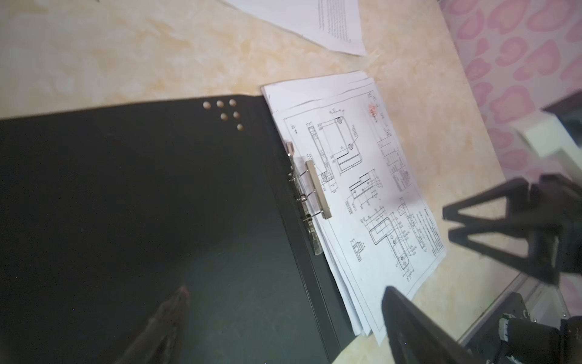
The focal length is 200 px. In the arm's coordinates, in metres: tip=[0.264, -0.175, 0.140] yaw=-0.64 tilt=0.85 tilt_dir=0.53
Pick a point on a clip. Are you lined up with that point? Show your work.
Clip: at (317, 189)
Where the gripper would land if lowered vertically: (230, 273)
Offset right in the picture ≈ 0.089 m
Offset up in the picture ≈ 0.084 m
Picture right, in the arm's axes = (cos(yaw), sin(yaw)) = (cos(-0.64), sin(-0.64)) = (0.802, -0.597)
Picture up, in the arm's axes = (-sin(yaw), cos(yaw)) = (0.597, 0.802)
Move = offset right × picture right + offset up × picture up = 0.089 × (0.802, -0.597) + 0.084 × (0.597, 0.802) = (0.122, 0.014) m
Target = tip + move = (0.264, -0.175) + (0.122, 0.014) = (0.386, -0.161) m
Length of the move = √(0.122² + 0.014²) = 0.123 m
Lined up (within 0.02 m)? 0.123 ≥ 0.02, so no
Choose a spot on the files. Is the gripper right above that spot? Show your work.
Files: at (362, 189)
Where the gripper would land if lowered vertically: (230, 273)
Offset right in the picture ≈ 0.182 m
Offset up in the picture ≈ 0.099 m
Picture right, in the arm's axes = (cos(yaw), sin(yaw)) = (cos(-0.64), sin(-0.64)) = (0.802, -0.597)
Picture up, in the arm's axes = (-sin(yaw), cos(yaw)) = (0.597, 0.802)
Move = offset right × picture right + offset up × picture up = 0.182 × (0.802, -0.597) + 0.099 × (0.597, 0.802) = (0.205, -0.029) m
Target = tip + move = (0.264, -0.175) + (0.205, -0.029) = (0.469, -0.204) m
Length of the move = √(0.205² + (-0.029)²) = 0.207 m
Lined up (within 0.02 m)? 0.207 ≥ 0.02, so no
